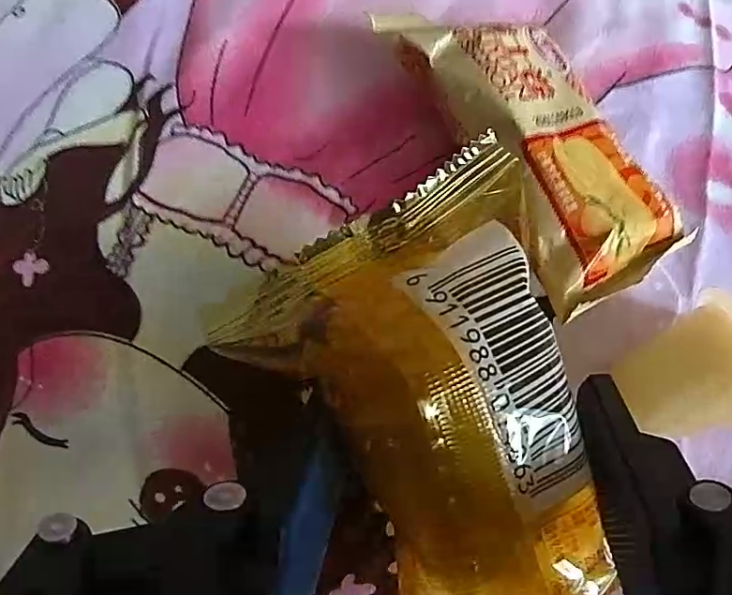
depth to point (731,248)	173 millimeters
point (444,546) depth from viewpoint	102 millimeters
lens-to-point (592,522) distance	100 millimeters
